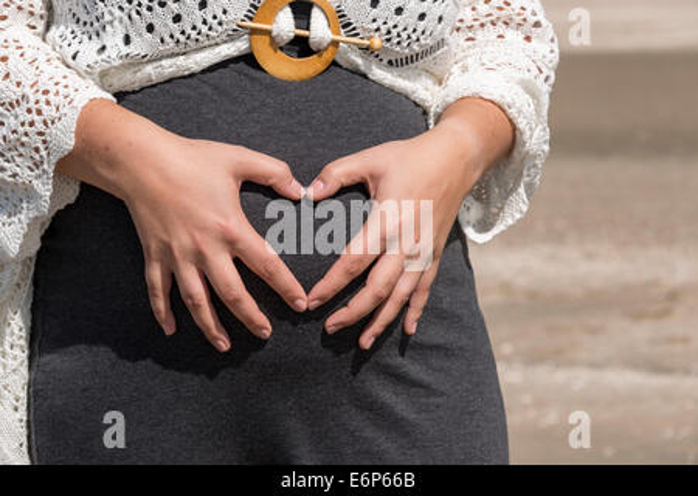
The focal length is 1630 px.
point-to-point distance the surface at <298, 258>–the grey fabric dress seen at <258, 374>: 0.3 ft
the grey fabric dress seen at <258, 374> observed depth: 4.2 ft
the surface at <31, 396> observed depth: 4.4 ft
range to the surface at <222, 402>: 4.2 ft
